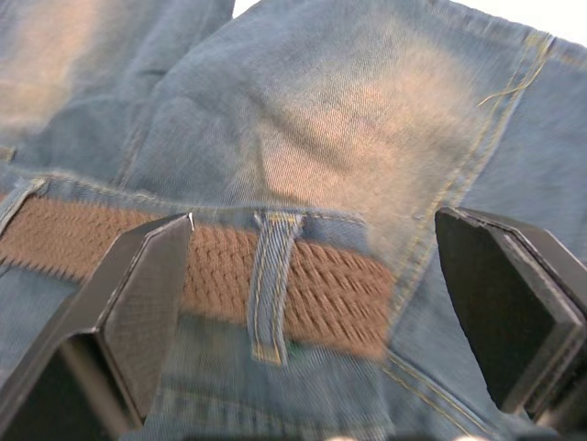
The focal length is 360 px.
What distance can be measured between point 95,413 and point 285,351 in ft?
0.184

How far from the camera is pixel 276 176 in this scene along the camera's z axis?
0.149 m

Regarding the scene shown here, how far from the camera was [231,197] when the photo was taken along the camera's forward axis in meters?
0.142

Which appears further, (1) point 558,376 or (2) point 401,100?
(2) point 401,100

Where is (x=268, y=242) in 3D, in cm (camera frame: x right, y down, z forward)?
(-0.8, 0.8, 11.4)

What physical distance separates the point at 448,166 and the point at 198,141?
11.6 centimetres

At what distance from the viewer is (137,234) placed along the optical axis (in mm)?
79

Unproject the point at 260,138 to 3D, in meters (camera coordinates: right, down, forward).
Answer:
(-0.014, -0.034, 0.158)

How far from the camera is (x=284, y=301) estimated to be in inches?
4.24

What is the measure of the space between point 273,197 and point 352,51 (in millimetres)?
100

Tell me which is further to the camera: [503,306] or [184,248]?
[184,248]

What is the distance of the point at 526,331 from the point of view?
6.4cm

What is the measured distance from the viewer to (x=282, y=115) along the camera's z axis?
16.4 centimetres

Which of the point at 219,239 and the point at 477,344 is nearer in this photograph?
the point at 477,344

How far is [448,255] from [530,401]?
3.7 centimetres

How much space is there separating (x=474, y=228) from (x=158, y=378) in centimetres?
7.7

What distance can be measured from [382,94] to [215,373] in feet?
0.484

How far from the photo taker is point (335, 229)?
0.127 meters

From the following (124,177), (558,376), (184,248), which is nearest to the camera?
(558,376)

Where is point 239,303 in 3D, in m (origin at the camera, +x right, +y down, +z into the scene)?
(-0.016, 0.026, 0.109)

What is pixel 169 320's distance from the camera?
0.273ft

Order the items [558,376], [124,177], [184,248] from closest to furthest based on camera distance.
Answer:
[558,376] → [184,248] → [124,177]

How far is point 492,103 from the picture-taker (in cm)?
18.7
